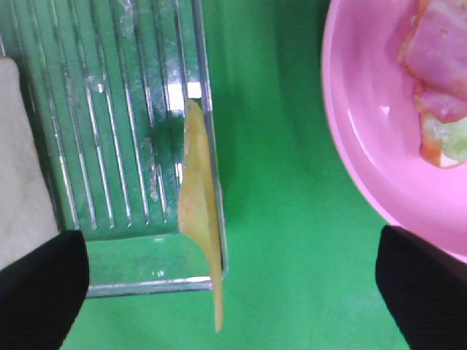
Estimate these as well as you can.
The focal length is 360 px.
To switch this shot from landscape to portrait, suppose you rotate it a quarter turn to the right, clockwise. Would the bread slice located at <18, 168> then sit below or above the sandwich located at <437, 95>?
above
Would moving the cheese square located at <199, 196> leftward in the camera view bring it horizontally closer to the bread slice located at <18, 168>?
yes
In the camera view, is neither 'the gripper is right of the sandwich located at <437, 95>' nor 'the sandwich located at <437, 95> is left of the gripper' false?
no
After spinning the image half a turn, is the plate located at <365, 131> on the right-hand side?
no
